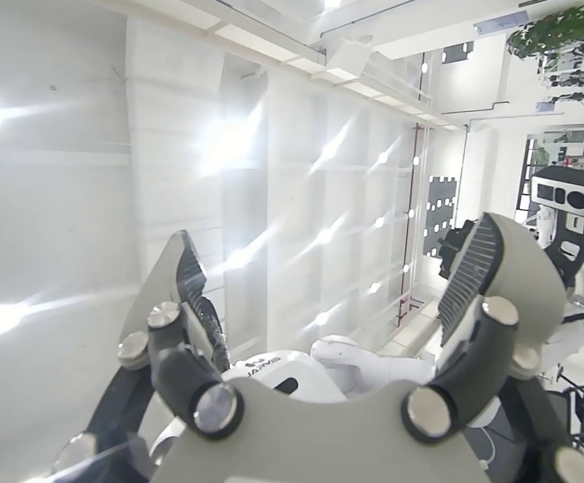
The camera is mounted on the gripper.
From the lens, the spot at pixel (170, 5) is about 86.1 inches away.
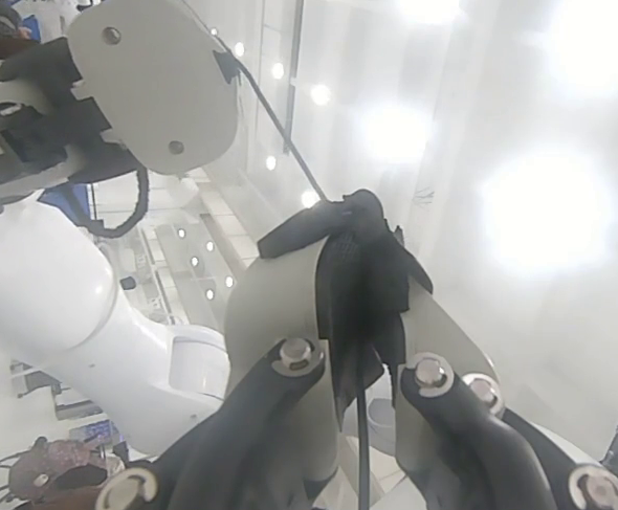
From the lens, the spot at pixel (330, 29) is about 232.9 inches away.
